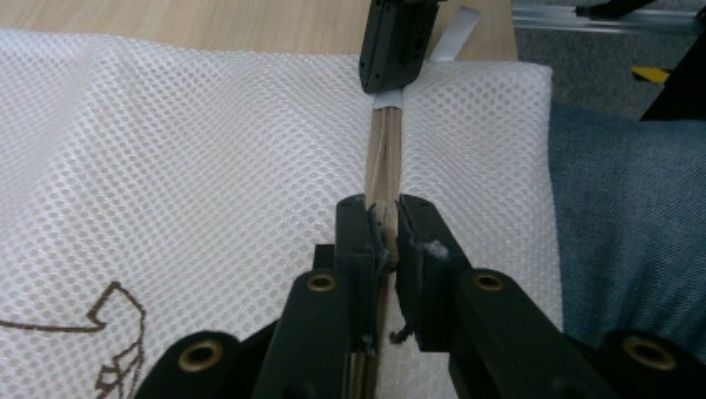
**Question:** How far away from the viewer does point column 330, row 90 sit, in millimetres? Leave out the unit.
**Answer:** 168

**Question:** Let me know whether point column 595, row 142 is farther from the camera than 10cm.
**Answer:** Yes

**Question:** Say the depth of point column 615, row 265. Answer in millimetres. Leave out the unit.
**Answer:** 186

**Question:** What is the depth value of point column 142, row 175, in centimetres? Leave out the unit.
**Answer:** 15.5

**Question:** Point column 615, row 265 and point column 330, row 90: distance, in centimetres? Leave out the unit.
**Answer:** 17.1

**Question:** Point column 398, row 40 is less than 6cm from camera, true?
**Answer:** No

